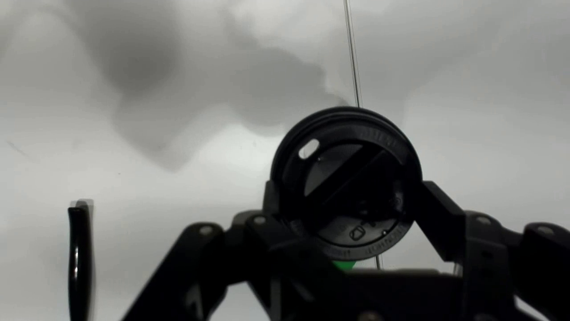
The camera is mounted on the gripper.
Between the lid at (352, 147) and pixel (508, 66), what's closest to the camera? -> The lid at (352, 147).
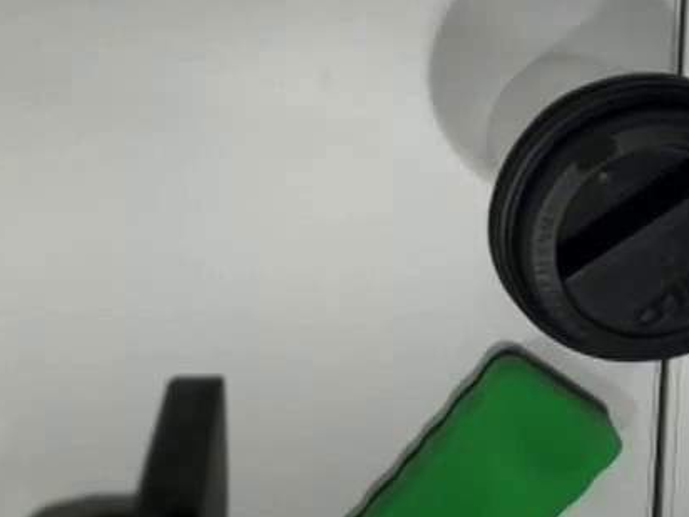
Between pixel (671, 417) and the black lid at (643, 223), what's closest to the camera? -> The black lid at (643, 223).
